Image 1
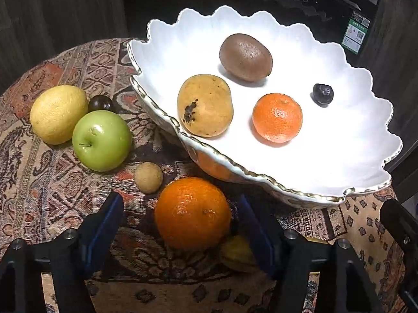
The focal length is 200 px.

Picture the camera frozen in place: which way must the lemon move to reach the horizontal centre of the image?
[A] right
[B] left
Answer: A
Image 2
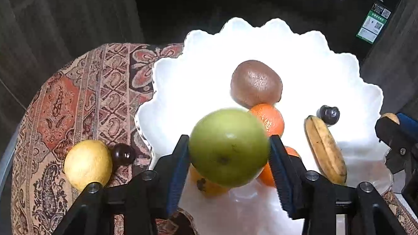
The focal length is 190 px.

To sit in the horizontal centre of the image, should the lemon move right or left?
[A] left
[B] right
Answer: B
